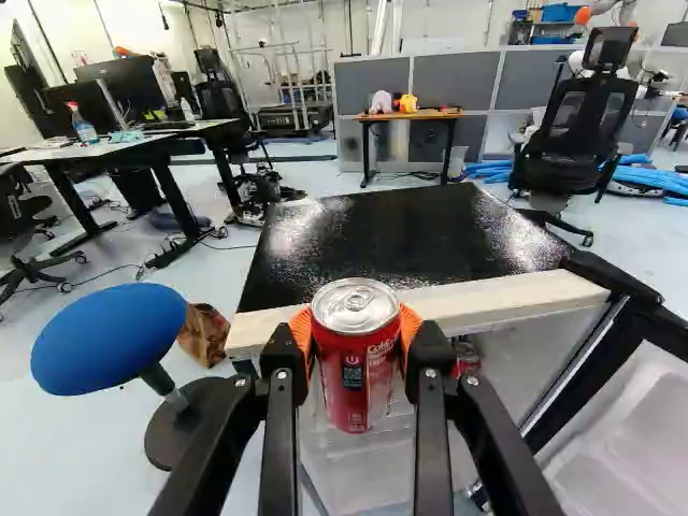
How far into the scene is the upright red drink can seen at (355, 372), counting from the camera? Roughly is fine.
16 centimeters
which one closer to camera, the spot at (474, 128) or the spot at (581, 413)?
the spot at (581, 413)
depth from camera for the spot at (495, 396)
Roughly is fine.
12 centimeters
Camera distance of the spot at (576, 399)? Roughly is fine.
36 centimeters
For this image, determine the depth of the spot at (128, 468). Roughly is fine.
84 centimeters
